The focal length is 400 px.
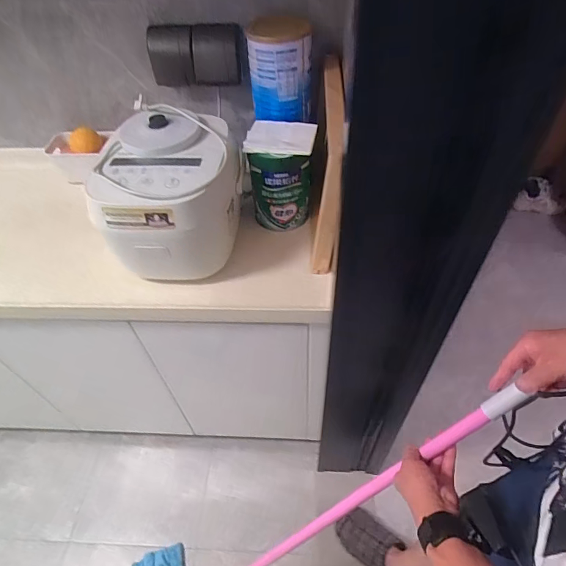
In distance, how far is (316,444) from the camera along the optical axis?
52.20 inches

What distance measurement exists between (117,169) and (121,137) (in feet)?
0.288

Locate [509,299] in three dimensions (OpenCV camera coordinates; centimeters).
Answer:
(111.5, 8.3, 196.3)

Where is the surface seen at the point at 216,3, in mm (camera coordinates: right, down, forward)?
(-143, -601, 857)

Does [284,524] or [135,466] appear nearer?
[284,524]

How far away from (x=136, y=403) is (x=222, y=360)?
1.058 ft

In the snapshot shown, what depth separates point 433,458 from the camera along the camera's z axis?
23.83 inches

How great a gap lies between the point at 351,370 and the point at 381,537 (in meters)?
0.463

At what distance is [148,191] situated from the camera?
65.7 centimetres

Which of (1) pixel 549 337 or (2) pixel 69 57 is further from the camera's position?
(2) pixel 69 57

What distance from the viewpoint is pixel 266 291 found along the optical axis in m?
0.784

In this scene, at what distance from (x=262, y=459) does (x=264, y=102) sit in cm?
110.8

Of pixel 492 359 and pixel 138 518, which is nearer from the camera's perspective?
pixel 138 518

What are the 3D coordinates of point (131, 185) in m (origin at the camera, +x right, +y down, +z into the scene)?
(-0.254, -0.163, 0.666)

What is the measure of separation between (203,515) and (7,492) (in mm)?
691

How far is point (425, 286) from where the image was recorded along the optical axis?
2.961 feet

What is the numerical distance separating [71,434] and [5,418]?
0.732 ft

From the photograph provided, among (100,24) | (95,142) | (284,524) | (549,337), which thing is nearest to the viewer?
(549,337)

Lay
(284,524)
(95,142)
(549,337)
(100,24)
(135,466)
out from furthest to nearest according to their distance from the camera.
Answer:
1. (135,466)
2. (284,524)
3. (95,142)
4. (100,24)
5. (549,337)

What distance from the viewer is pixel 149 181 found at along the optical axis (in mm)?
675

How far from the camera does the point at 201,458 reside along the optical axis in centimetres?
138.4

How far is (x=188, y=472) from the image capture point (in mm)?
1357

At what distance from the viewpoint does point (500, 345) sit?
1.572 meters
